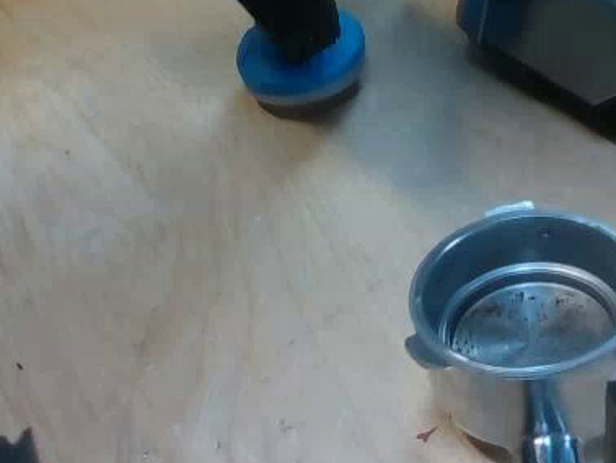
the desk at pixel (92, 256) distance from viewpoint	35 cm
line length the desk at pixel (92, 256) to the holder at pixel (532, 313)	16 cm
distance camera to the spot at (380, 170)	35 cm
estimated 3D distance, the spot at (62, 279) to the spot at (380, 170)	12 cm
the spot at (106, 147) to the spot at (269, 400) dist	15 cm
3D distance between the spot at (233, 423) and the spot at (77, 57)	22 cm
